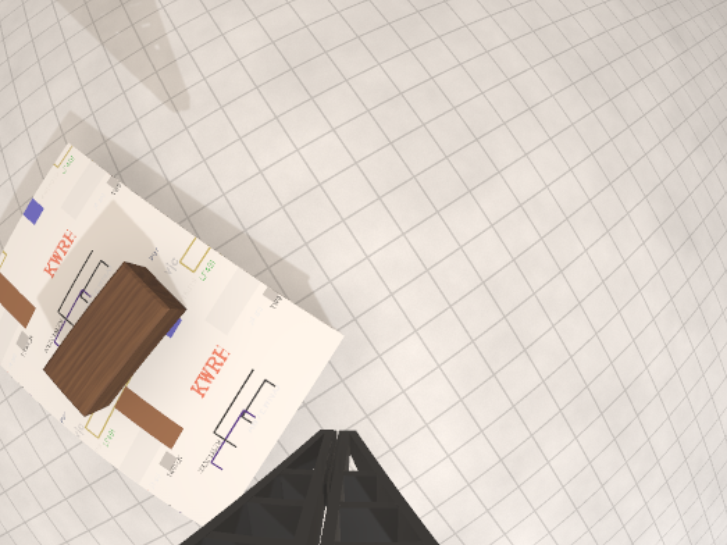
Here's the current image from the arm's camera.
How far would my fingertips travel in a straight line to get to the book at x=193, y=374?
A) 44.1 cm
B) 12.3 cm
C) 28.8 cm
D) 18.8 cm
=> B
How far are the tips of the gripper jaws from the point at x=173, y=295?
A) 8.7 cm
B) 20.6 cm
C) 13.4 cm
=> C
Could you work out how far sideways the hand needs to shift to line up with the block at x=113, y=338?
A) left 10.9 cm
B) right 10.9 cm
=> A
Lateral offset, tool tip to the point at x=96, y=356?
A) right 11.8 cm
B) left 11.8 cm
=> B
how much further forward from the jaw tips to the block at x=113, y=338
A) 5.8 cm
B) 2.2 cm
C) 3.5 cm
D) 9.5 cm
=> A
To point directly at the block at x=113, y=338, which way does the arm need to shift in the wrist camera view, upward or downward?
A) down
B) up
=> B
